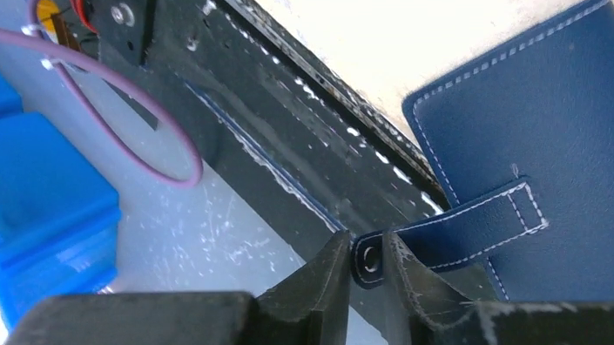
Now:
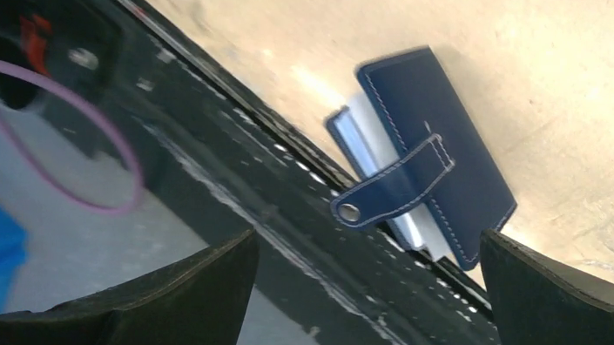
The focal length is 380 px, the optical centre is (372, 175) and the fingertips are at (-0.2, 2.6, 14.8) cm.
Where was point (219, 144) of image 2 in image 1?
[281, 121]
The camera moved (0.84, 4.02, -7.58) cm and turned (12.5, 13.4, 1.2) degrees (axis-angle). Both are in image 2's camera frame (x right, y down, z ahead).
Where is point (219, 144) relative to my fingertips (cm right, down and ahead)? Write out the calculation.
Match in image 1: (281, 121)
Lens distortion: small
With the camera's turn undone = (281, 121) rotated by (-12.5, -13.4, -1.2) degrees = (180, 207)
Shift in y = 207 - 144 = 63 px
Pixels from centre = 207 - 175 = 32 px
Depth = (focal length × move down - pixels from centre × move ahead) / shift = (380 × 4.02 - 32 × (-7.58)) / 63 = (1527.6 - (-242.56)) / 63 = 1770.16 / 63 = 28.1 cm
Right of the camera = (x - centre x) × depth / focal length = (219 - 372) × 28.1 / 380 = -11.3 cm
Down from the camera = (y - centre y) × depth / focal length = (144 - 175) × 28.1 / 380 = -2.3 cm
Offset = (right, down, depth) - fingertips = (-11.3, -2.3, 28.1) - (-0.2, 2.6, 14.8) = (-11.1, -4.9, 13.3) cm
Between the fingers? no
